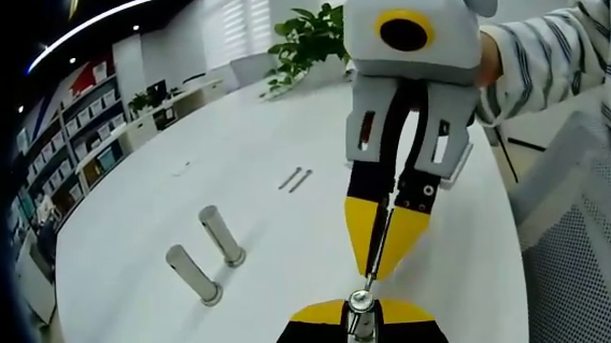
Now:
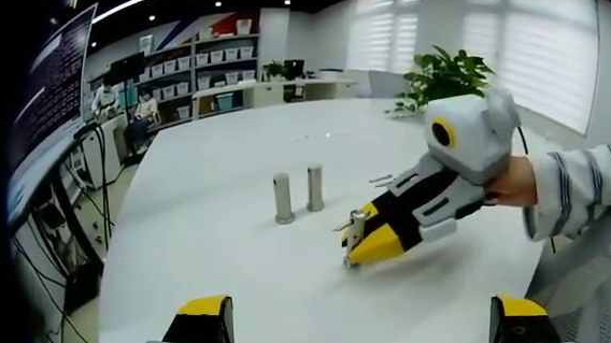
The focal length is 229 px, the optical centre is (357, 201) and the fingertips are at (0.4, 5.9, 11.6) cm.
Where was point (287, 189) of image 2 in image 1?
[191, 262]
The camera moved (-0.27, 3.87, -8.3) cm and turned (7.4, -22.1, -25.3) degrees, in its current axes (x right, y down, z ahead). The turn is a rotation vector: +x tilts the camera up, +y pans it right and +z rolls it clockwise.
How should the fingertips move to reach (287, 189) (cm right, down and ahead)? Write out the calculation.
In image 1: (191, 262)
Lens distortion: large, but it mostly cancels out here
Without the rotation = (191, 262) rotated by (-7.4, 22.1, 25.3) degrees = (283, 232)
Parallax in y = 232 - 189 = 43 px
Pixels from centre = 232 - 201 = 31 px
Depth = (focal length * move down - pixels from centre * move ahead) / parallax = (229 * 3.87 - 31 * (-8.3)) / 43 = (886.23 - (-257.3)) / 43 = 1143.53 / 43 = 26.6 cm
Right of the camera ~ -8.4 cm
Down from the camera ~ -1.4 cm
From the fingertips = (right, down, depth) - fingertips = (-8.4, -1.4, 26.6) - (0.4, 5.9, 11.6) = (-8.8, -7.3, 15.0) cm
Between the fingers? no
